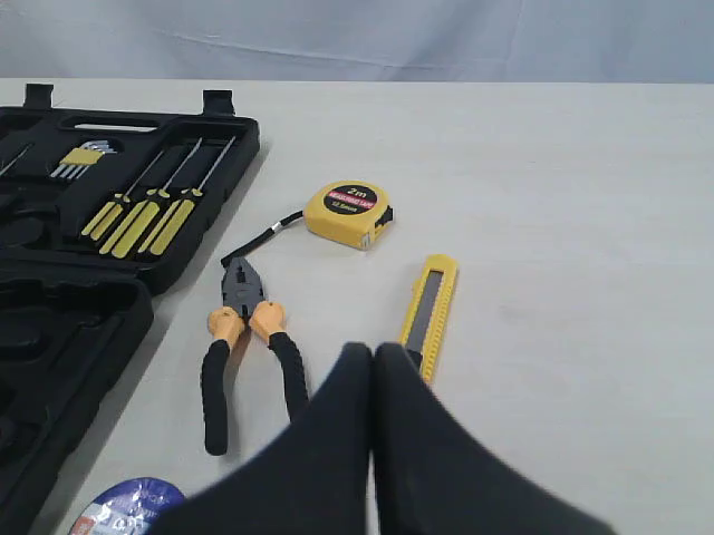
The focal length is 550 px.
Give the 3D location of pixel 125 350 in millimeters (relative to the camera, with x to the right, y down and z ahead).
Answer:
(-130, 59, 313)

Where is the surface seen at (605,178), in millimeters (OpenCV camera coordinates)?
(210, -56, 466)

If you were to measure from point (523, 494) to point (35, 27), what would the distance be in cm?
117.2

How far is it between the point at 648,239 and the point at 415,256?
170 mm

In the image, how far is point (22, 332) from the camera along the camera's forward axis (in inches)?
12.61

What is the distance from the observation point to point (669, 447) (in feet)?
0.897

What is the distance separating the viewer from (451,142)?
1.726ft

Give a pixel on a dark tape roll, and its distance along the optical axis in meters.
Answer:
(125,507), 0.242 meters

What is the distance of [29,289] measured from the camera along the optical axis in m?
0.339

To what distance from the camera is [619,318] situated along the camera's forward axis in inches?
13.43

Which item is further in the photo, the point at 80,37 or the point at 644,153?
the point at 80,37

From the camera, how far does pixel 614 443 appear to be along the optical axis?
0.908ft

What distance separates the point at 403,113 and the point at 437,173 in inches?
4.93

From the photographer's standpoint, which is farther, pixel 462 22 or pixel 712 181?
pixel 462 22

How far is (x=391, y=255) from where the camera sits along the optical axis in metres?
0.394

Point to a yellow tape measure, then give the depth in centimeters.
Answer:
(347, 213), 40.3 centimeters

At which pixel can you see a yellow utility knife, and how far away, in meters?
[430, 313], 0.338 meters

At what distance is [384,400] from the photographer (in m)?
0.092

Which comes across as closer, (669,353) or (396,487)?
(396,487)

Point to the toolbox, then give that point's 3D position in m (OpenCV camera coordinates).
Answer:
(66,279), at (-0.176, 0.021, 0.336)

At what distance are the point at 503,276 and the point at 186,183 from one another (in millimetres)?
253
